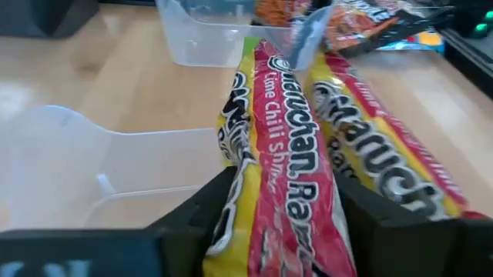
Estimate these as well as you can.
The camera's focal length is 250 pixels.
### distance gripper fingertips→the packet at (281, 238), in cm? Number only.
4.4

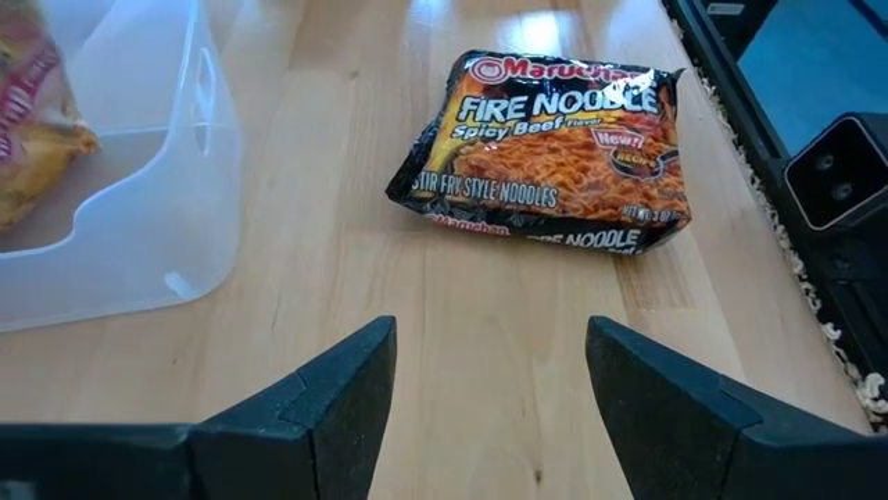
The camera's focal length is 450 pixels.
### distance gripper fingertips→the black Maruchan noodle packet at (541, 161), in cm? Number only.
12.6

